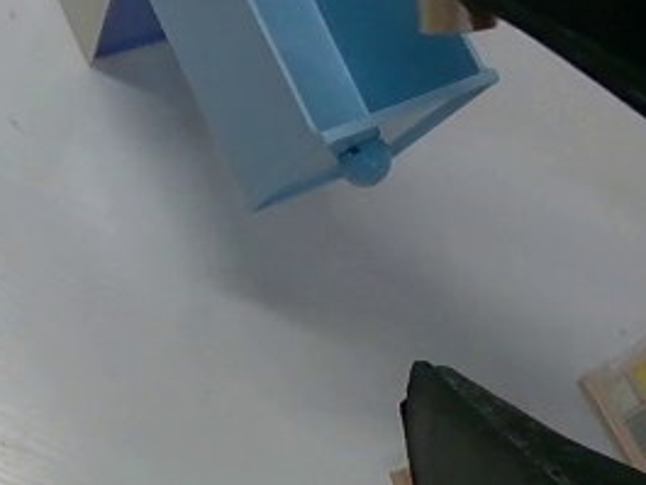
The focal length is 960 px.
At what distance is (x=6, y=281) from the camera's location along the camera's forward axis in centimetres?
40.1

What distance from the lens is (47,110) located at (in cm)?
43.3

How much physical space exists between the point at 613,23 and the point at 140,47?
0.925 feet

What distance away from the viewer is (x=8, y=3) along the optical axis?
44.2cm

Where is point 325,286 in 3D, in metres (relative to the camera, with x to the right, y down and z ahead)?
(0.000, 0.021, 0.458)

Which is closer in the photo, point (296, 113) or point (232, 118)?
point (296, 113)

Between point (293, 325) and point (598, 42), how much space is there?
0.799 ft

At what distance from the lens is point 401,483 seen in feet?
1.441

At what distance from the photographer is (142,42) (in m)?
0.456

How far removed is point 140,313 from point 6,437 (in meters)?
0.080

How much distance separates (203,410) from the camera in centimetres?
41.7

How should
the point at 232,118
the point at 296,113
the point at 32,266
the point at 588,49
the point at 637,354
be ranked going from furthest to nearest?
1. the point at 637,354
2. the point at 32,266
3. the point at 232,118
4. the point at 296,113
5. the point at 588,49

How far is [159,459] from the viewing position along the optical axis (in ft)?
1.322

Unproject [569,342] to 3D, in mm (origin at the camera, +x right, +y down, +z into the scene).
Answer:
(121, 50, 499)

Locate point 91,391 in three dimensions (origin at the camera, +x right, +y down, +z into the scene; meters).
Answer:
(-0.099, 0.064, 0.401)

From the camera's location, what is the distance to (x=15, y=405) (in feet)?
1.268

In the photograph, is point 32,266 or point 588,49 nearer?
point 588,49

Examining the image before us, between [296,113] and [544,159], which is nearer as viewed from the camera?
[296,113]

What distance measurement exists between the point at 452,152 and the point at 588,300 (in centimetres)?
10.3

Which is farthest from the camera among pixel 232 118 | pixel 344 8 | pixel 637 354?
pixel 637 354

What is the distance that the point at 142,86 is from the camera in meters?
0.455

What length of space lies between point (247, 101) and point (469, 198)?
19.2 cm

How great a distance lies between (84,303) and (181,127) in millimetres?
100
